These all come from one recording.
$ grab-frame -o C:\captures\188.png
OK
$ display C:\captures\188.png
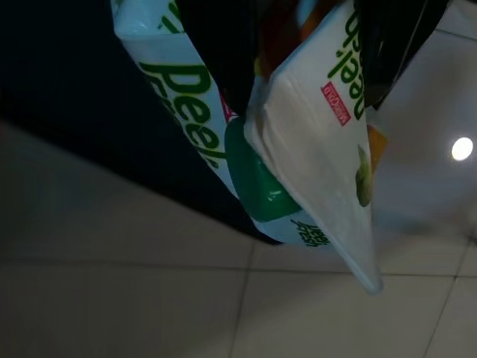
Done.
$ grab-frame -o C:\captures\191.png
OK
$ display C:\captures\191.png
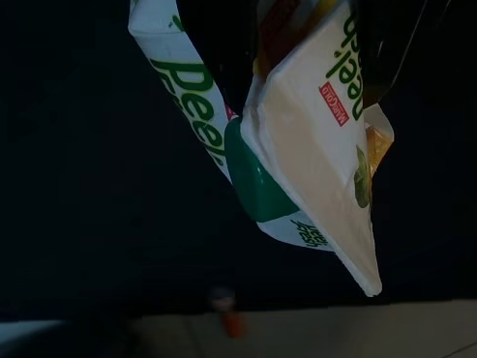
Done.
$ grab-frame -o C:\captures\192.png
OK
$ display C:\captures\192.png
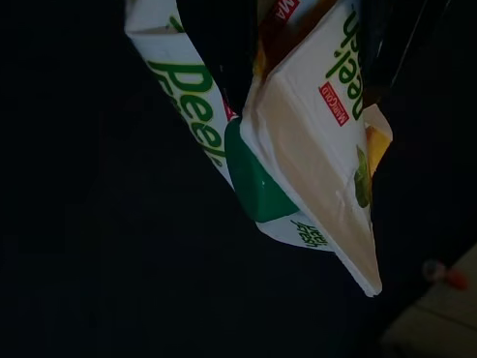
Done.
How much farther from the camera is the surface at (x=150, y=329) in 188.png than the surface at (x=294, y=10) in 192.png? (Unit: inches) 31.4
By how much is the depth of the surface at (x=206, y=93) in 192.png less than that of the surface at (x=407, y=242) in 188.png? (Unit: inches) 31.7
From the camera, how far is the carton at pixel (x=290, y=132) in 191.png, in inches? 2.9
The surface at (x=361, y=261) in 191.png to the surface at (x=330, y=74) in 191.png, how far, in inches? 1.6
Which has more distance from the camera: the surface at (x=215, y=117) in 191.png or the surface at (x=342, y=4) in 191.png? surface at (x=215, y=117) in 191.png
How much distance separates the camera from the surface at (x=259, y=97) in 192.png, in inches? 3.0
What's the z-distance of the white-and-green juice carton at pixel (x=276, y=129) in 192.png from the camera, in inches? 3.0
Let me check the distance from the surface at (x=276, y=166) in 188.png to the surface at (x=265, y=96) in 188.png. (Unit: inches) 0.6
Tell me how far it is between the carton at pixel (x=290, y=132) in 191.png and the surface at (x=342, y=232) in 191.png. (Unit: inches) 1.0
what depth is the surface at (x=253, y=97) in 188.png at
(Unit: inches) 3.1
